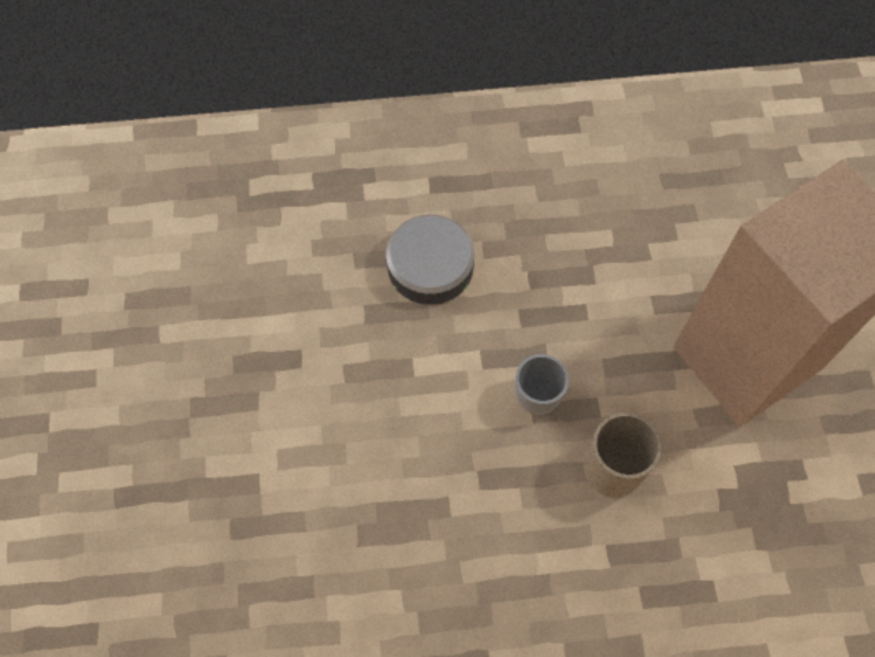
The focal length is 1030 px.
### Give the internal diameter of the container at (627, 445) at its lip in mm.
52

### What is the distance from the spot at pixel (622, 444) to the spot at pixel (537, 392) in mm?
91

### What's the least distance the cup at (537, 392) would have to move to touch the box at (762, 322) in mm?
117

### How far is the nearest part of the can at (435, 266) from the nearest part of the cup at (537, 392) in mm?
102

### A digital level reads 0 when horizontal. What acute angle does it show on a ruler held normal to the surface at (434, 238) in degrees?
90

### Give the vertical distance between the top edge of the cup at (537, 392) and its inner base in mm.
46

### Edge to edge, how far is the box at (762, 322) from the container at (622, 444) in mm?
92

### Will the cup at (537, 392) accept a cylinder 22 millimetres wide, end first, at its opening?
yep

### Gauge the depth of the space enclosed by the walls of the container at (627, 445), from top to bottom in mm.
70

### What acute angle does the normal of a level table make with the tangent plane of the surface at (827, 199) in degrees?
90

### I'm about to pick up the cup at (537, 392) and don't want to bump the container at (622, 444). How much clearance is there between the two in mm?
43

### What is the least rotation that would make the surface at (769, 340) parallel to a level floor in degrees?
90

